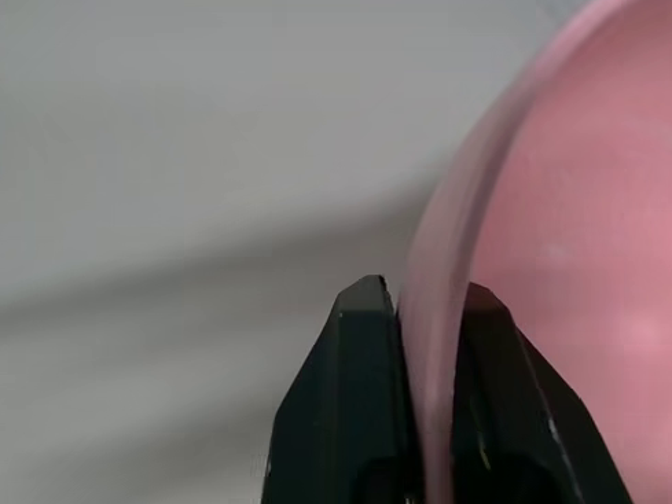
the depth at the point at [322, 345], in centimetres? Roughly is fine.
Somewhere near 7 centimetres.
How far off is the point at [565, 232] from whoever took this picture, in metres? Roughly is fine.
About 0.12 metres.
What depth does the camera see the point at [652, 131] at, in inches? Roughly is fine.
Roughly 5 inches.
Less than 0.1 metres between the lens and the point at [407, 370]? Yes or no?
Yes.
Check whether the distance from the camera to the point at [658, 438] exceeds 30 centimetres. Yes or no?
No.
